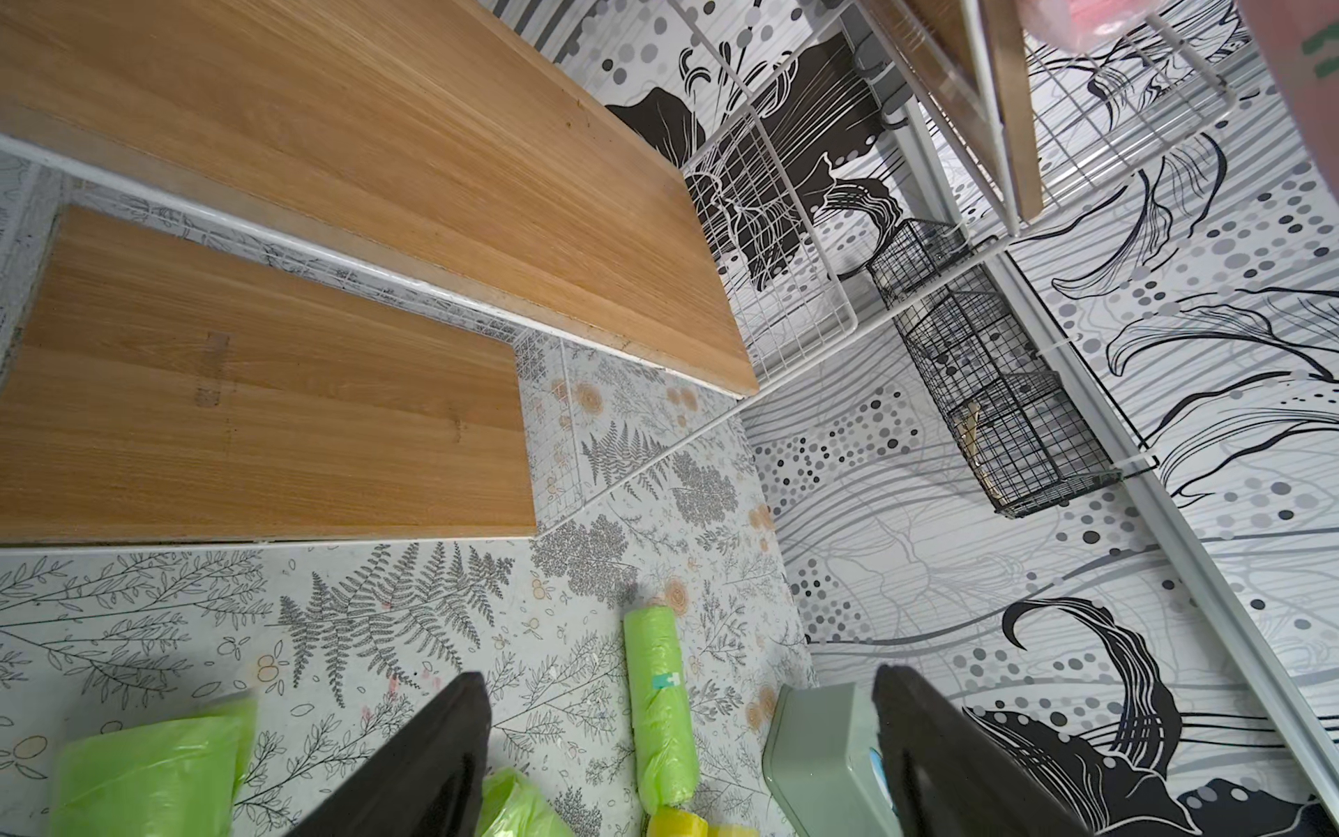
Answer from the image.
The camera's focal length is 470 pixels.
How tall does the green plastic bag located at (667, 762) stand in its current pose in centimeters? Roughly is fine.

The green plastic bag located at (667, 762) stands 4 cm high.

